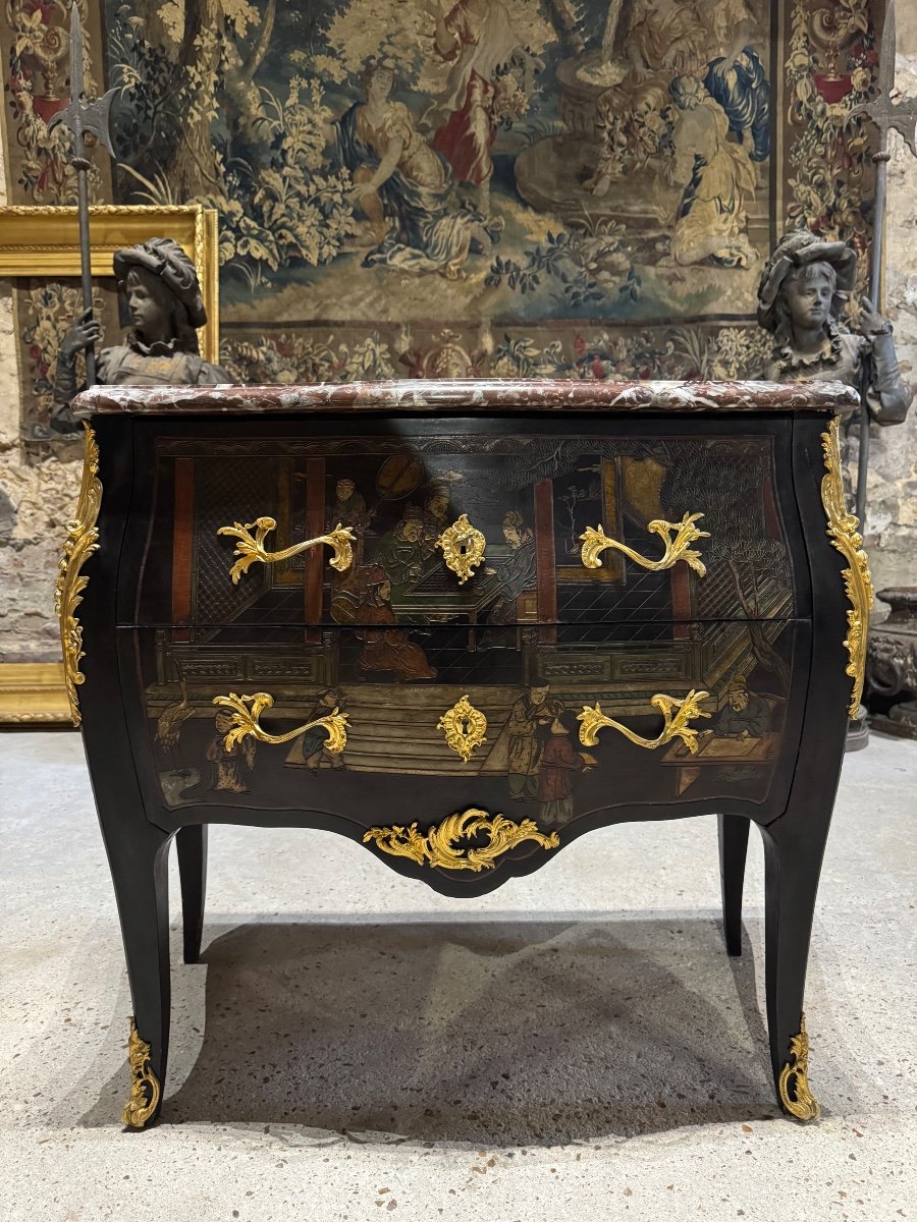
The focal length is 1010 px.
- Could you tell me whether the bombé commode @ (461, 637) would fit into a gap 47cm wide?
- no
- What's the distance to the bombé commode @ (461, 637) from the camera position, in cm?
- Depth: 112cm.
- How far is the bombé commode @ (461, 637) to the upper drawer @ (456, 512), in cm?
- It comes to 14cm.
